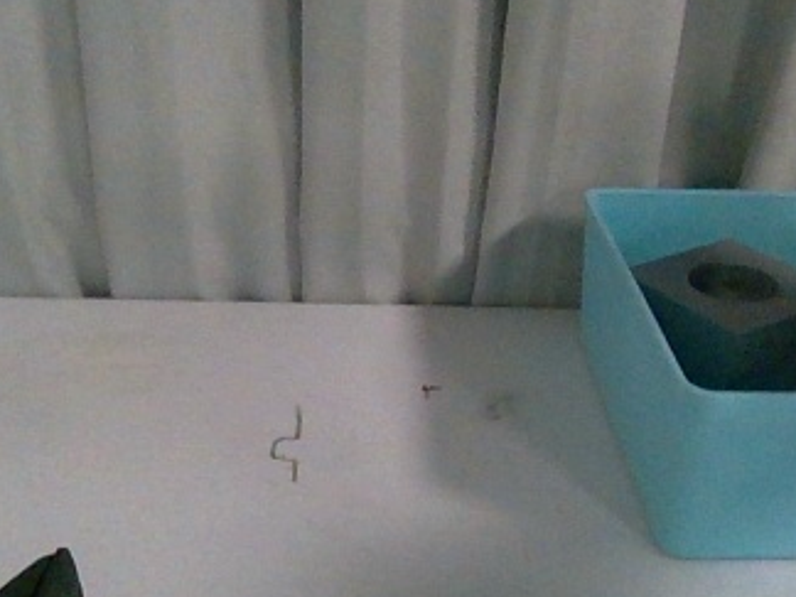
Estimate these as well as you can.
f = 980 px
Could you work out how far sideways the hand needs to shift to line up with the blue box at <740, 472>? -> 15.9 cm to the right
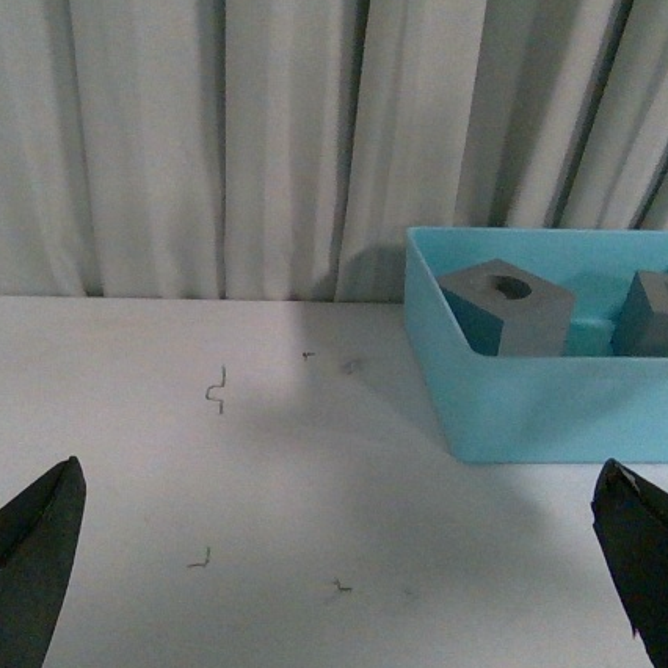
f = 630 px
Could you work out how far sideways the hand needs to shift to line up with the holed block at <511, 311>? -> 18.9 cm to the right
